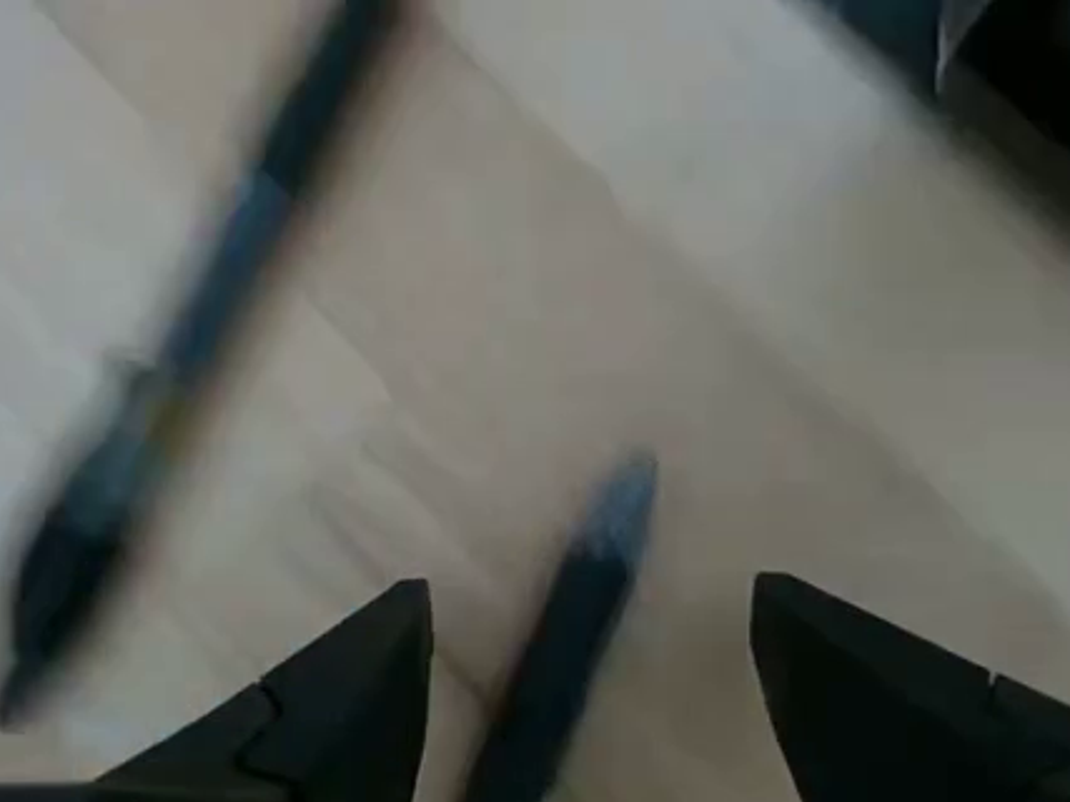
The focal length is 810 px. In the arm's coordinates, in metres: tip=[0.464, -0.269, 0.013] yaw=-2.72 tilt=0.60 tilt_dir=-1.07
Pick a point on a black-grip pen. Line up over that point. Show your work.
Black-grip pen: at (557, 657)
Spot straight below the gripper: (587, 601)
Error right in the image ≈ -0.003 m
Error up in the image ≈ -0.007 m
Image right, in the arm's axes = (cos(yaw), sin(yaw)) = (cos(-2.72), sin(-2.72)) = (-0.912, -0.409)
Image up, in the arm's axes = (-sin(yaw), cos(yaw)) = (0.409, -0.912)
Move = error right * image right + error up * image up = -0.003 * (-0.912, -0.409) + (-0.007) * (0.409, -0.912) = (0.000, 0.008) m
Target = tip + move = (0.464, -0.269) + (0.000, 0.008) = (0.464, -0.261) m
Distance to move = sqrt(0.000^2 + 0.008^2) = 0.008 m
Already lined up (within 0.02 m)? 0.008 < 0.02, so yes
